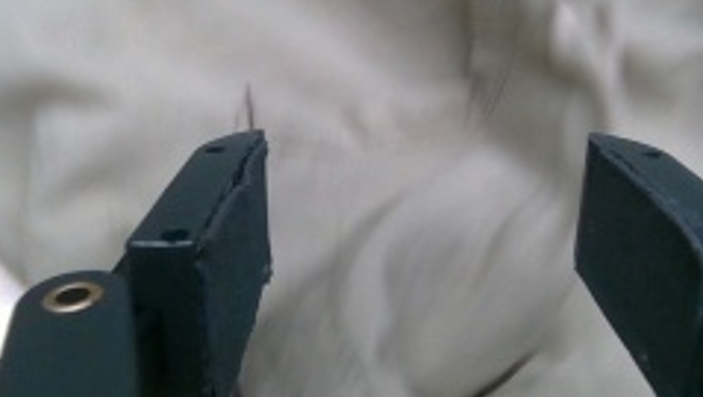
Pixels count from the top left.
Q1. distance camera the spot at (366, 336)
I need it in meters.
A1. ~0.14 m

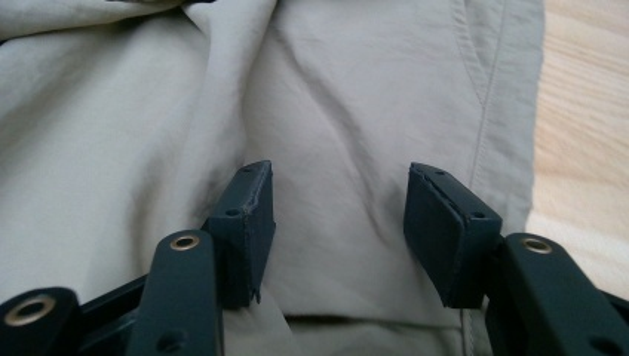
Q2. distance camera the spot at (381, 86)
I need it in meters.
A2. ~0.12 m

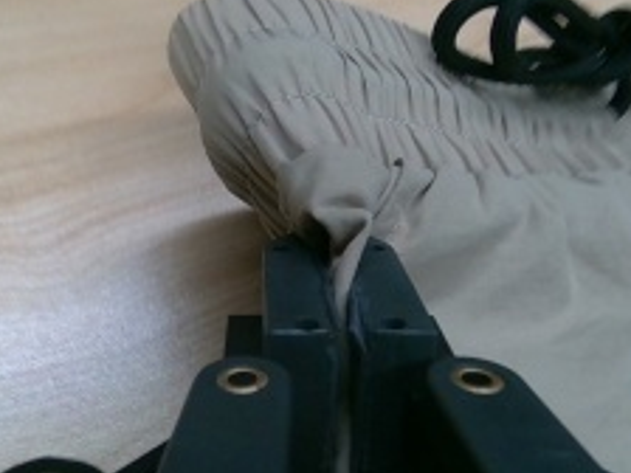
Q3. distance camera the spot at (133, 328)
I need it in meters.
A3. ~0.14 m

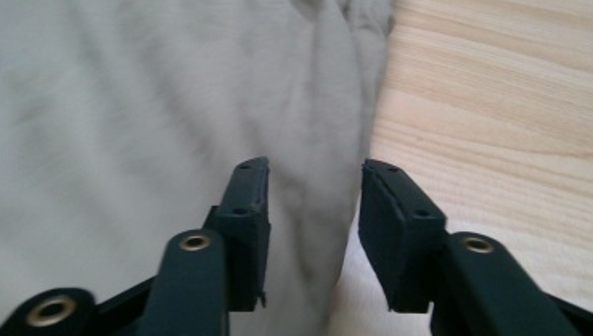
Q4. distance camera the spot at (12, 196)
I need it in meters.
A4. ~0.15 m

